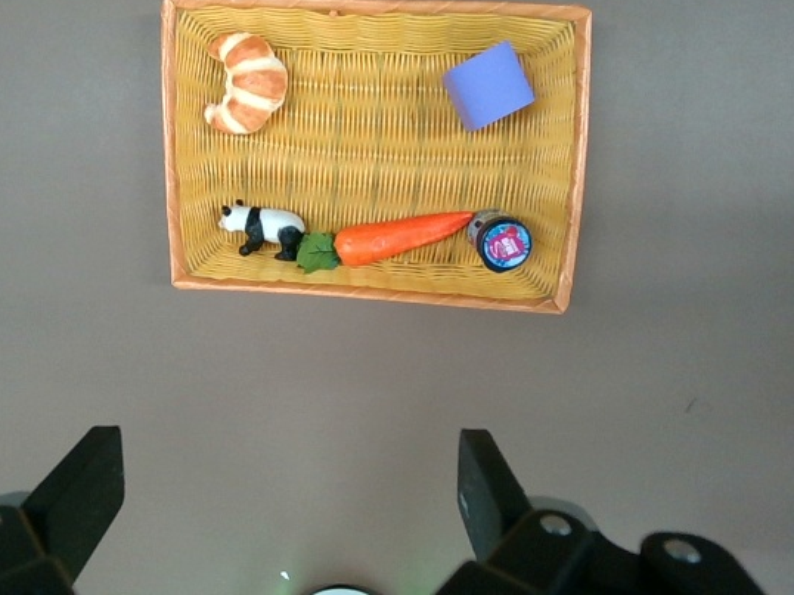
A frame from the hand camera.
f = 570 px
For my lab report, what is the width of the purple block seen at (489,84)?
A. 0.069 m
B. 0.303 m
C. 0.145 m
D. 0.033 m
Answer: A. 0.069 m
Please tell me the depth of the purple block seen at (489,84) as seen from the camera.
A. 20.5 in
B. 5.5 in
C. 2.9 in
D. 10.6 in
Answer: A. 20.5 in
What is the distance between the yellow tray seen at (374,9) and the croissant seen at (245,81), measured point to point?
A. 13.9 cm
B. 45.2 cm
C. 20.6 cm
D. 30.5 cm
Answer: A. 13.9 cm
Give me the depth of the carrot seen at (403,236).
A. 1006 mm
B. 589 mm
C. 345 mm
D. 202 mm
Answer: B. 589 mm
